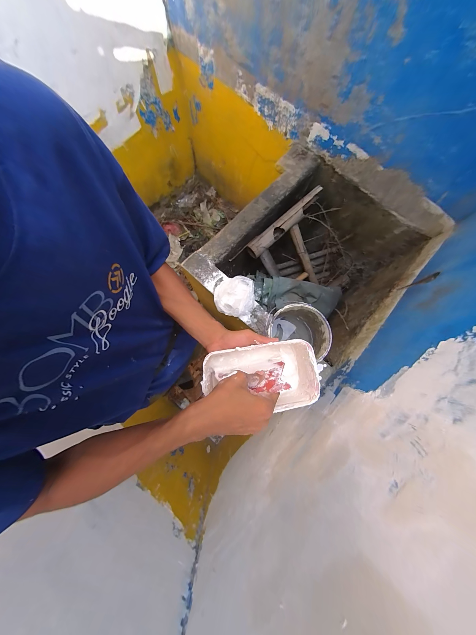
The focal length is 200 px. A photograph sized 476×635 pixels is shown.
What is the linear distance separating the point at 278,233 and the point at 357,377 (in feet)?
2.485

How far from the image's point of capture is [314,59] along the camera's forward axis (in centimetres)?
74.3

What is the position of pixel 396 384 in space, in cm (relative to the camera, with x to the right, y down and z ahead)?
(35.6, 15.0, 44.7)

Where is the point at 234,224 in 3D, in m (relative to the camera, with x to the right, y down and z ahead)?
(-0.016, -0.409, 0.878)

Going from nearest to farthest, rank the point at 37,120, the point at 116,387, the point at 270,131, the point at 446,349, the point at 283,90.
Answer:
the point at 37,120 < the point at 116,387 < the point at 446,349 < the point at 283,90 < the point at 270,131

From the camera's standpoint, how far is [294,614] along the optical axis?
28.8 centimetres

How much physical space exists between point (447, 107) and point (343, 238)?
23.57 inches

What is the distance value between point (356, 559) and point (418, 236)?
3.976 feet

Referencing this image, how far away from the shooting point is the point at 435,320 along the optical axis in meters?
0.524

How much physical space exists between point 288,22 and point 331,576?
1474 millimetres

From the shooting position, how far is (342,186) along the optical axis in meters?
1.006

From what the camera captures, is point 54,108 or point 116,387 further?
point 116,387

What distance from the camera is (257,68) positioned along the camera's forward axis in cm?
87.2

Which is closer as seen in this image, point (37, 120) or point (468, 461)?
point (37, 120)

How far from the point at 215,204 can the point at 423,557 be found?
2081mm

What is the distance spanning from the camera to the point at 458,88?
1.940 ft

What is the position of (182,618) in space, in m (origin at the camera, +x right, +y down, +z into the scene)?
(-0.127, 0.686, 0.456)

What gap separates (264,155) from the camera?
1.172 meters

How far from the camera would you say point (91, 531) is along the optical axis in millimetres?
467

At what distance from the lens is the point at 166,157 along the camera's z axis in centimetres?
140.4

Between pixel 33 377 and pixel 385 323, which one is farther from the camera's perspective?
pixel 385 323

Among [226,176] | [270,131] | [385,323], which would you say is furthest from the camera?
[226,176]

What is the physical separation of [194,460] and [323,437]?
76.7 centimetres
